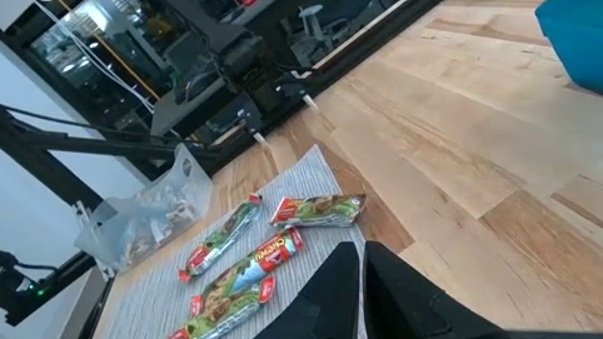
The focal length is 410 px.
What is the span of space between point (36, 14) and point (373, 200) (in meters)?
3.646

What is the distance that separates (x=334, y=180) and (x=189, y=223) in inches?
10.58

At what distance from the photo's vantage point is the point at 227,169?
72.0 centimetres

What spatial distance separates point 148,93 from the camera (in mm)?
3497

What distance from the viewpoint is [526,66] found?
395 mm

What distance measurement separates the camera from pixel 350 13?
3168mm

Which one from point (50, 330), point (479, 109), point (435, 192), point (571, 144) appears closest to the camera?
point (571, 144)

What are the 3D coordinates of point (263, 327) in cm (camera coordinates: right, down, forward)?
(-3.2, 13.3, 33.7)

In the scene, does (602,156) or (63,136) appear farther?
(63,136)

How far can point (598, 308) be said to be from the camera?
0.191 m

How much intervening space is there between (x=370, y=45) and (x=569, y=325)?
1.991 feet

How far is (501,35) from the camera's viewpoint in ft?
1.575

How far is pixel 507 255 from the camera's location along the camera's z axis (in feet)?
0.807

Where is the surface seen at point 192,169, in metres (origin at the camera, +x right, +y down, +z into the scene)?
(-0.174, 0.001, 0.656)

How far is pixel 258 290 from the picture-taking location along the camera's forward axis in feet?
1.209

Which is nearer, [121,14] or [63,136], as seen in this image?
[63,136]

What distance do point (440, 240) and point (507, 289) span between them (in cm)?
6.6

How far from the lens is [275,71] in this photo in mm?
711

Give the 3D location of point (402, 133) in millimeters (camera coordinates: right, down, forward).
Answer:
(111, -40, 444)

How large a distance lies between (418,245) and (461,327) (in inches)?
9.91

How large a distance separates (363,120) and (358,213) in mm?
202

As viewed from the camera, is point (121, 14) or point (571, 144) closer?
point (571, 144)

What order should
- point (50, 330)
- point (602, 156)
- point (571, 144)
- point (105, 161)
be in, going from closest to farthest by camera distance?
point (602, 156)
point (571, 144)
point (50, 330)
point (105, 161)
